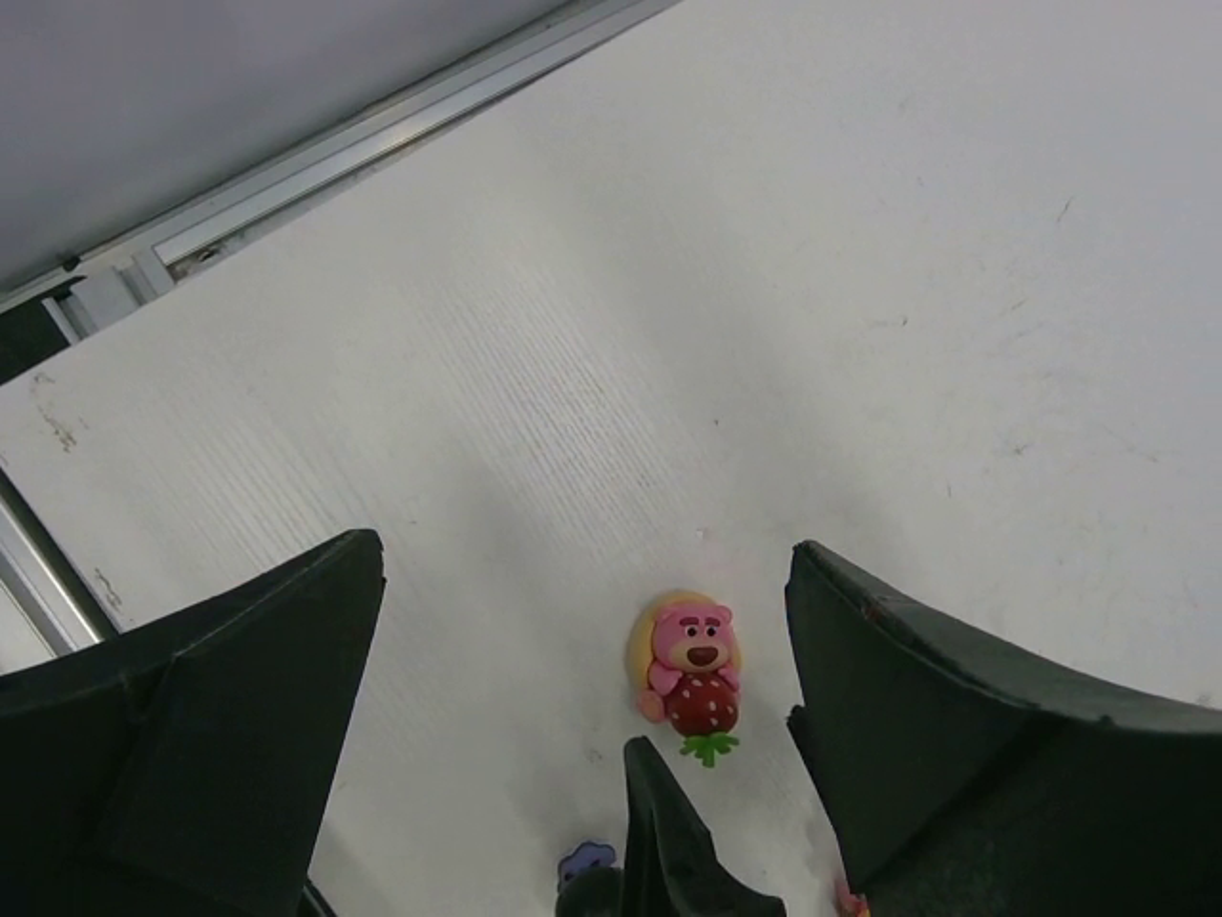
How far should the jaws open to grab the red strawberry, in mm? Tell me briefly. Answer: Something like 29 mm.
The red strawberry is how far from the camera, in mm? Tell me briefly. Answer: Estimated at 320 mm.
